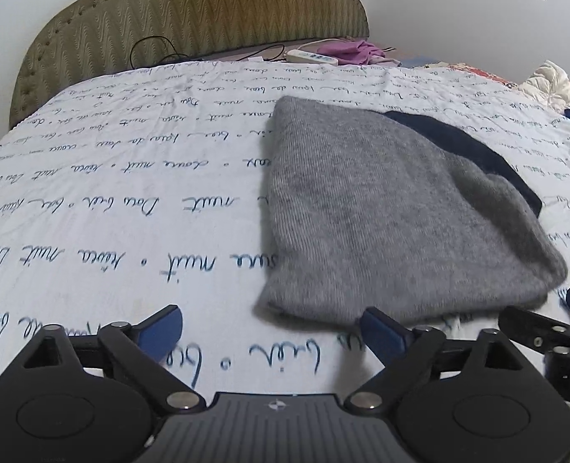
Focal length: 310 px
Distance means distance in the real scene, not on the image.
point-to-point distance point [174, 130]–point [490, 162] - 13.7 inches
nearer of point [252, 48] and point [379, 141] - point [379, 141]
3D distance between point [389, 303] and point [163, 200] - 7.4 inches
